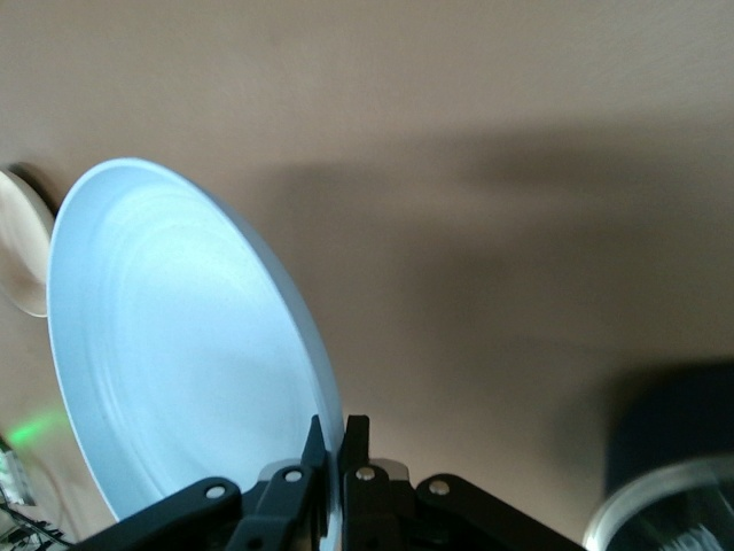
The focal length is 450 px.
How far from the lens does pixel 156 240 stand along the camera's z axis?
20.2 cm

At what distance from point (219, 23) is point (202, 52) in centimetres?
2.9

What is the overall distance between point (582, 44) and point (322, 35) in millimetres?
160

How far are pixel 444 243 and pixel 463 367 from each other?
9.5 centimetres

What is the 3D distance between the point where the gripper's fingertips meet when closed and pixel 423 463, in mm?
242

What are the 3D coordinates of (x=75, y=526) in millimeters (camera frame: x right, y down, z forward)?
(-594, 502, 886)

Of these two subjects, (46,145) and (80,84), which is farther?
(46,145)

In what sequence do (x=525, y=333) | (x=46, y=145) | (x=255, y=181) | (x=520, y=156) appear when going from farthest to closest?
(x=46, y=145) > (x=255, y=181) > (x=525, y=333) > (x=520, y=156)

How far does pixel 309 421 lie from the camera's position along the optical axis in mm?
181

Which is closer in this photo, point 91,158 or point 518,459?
point 518,459

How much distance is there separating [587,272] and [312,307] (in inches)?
8.46

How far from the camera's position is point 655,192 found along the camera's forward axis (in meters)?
0.232

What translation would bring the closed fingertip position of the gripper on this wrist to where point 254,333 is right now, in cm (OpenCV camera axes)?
(-3.9, -3.5, 2.8)

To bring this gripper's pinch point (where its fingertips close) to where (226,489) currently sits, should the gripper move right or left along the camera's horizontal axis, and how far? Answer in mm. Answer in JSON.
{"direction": "left", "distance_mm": 25}

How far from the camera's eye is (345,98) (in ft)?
0.985

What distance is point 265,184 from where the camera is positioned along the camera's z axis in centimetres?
36.0

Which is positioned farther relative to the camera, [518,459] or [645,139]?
[518,459]

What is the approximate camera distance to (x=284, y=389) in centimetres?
18.9

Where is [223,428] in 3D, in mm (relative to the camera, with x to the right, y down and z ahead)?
(-72, 75, 218)

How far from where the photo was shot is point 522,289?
286mm

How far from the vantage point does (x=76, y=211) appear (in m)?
0.199

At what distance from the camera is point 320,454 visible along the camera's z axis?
0.432ft

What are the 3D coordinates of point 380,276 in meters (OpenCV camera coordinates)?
(0.008, -0.001, 0.335)

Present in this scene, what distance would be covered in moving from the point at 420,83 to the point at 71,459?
85.7 cm

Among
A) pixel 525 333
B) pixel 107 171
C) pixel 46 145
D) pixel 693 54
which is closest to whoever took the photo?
pixel 107 171

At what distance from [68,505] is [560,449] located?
966 mm

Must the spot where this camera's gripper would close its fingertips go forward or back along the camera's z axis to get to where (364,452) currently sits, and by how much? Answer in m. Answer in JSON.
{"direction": "back", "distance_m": 0.032}
